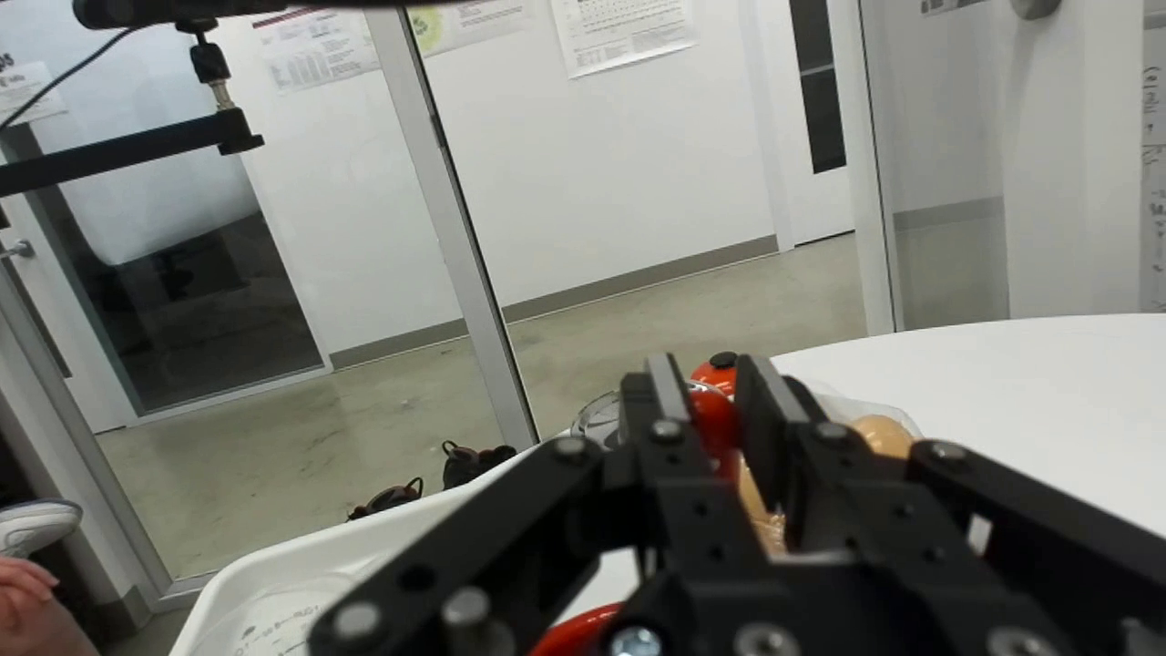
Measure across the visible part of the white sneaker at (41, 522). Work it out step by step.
Physical size: about 7.5 cm
Opposite edges: (41, 500), (41, 548)
Size in pixels = 548 - 500 = 48 px
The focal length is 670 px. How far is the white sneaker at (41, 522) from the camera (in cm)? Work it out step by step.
Depth = focal length * physical size / size in pixels = 670 * 7.5 / 48 = 104.7 cm
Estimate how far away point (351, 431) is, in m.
2.217
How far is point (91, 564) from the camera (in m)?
1.538
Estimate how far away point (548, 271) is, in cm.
278.8
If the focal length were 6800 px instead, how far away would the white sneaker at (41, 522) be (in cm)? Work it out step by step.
Depth = focal length * physical size / size in pixels = 6800 * 7.5 / 48 = 1062.5 cm
